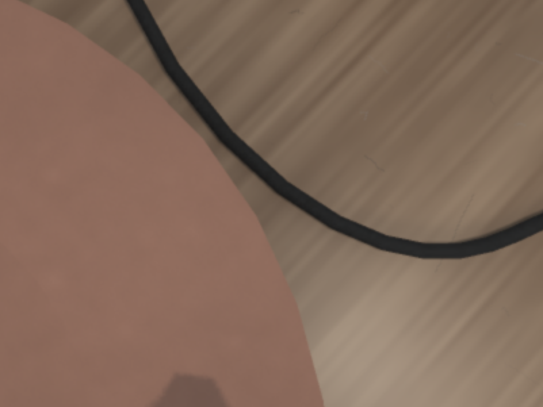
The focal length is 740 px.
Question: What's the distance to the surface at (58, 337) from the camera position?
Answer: About 19 centimetres

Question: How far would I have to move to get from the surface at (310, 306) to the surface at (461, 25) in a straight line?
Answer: About 9 centimetres

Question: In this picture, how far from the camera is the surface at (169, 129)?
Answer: About 18 centimetres

